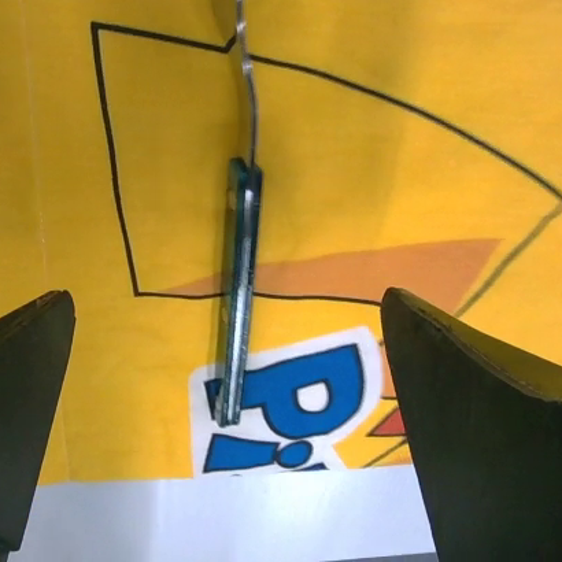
Q: Could you work out how far sideways the hand needs to shift to line up with the fork @ column 243, row 254? (in millimetres) Roughly is fine. Count right as positive.
A: 6
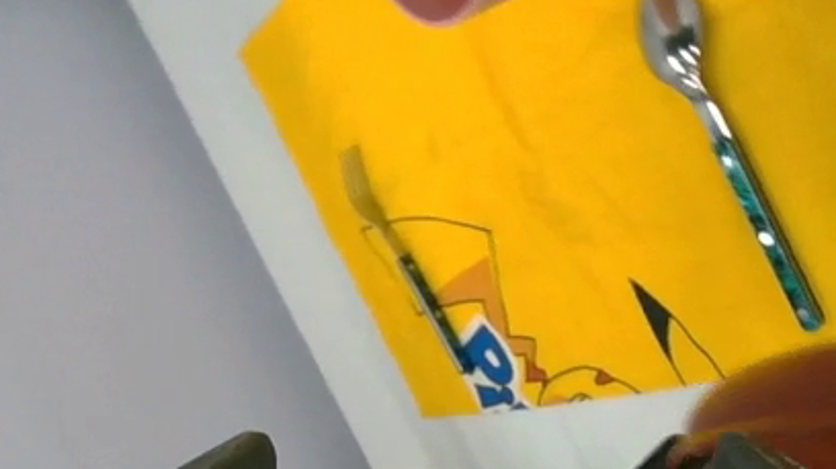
Q: Could you work out how far sideways the hand needs to shift to line up with the spoon @ column 728, row 154? (in millimetres) Roughly is fine. Use signs: + is right.
A: 118
